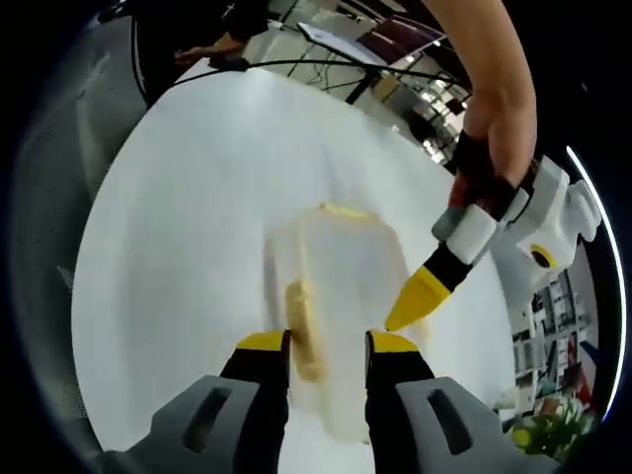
camera to the yellow latch at (304, 341) longer than camera to the spot at (452, 326)?
Options: Yes | No
No

The spot at (479, 222) is how far from the camera?
Options: 3.5 inches | 0.7 inches | 1.6 inches
3.5 inches

Which is nearer to us in this shot, the spot at (194, 92) or the spot at (272, 85)?
Options: the spot at (194, 92) | the spot at (272, 85)
the spot at (194, 92)

Find the distance between the spot at (339, 317) and the camera.
Options: 16.1 inches | 7.9 inches | 23.0 inches | 11.3 inches
7.9 inches

Along the viewing direction, how far away is the spot at (260, 182)?
Options: 8.9 inches | 4.7 inches
8.9 inches

How far do you reckon the yellow latch at (304, 341) is from the spot at (339, 317)?
Options: 2.5 inches | 3.6 inches
3.6 inches

what depth is the spot at (249, 245) at
Options: 3.4 inches | 7.3 inches | 5.0 inches | 2.4 inches
7.3 inches

